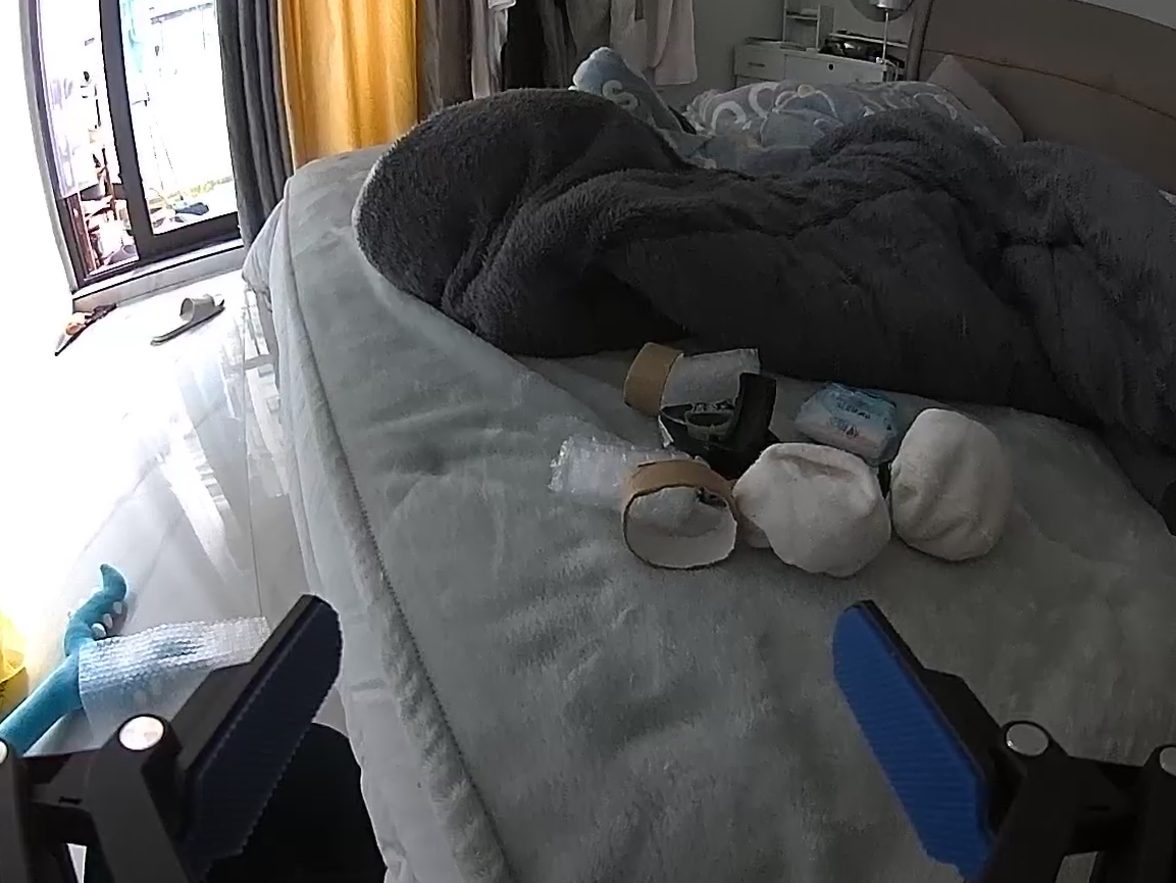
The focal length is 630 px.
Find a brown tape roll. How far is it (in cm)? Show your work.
Pixel: (648, 375)
Opposite edges: (636, 408), (662, 345)
Size in the image = √((662 − 636)² + (408 − 345)²) = 68 px
Real size ≈ 3.9 cm
Distance from the camera = focal length × real size ÷ size in the image = 630 × 3.9 ÷ 68 = 36.1 cm
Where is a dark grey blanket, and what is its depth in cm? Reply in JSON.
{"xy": [903, 255], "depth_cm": 41.3}
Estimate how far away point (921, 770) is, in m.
0.07
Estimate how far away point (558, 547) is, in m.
0.27
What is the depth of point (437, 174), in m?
0.41
